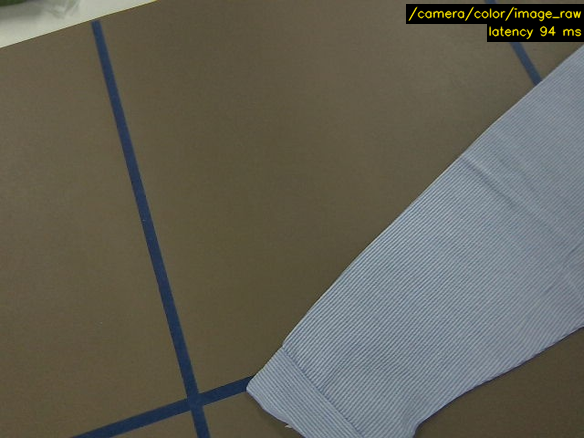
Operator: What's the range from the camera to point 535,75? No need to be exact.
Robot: Roughly 40cm.
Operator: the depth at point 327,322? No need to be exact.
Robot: Roughly 34cm.
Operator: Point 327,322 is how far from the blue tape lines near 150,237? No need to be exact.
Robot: Roughly 17cm.
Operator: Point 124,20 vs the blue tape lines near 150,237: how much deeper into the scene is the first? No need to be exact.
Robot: Roughly 6cm.
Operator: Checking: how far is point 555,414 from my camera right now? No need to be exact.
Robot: Roughly 32cm.
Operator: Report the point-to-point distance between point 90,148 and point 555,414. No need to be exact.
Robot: Roughly 45cm.
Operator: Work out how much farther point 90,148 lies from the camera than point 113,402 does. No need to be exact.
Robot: Roughly 6cm.
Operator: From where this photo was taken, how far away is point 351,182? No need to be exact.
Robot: Roughly 38cm.
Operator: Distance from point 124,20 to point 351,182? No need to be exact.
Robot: Roughly 28cm.
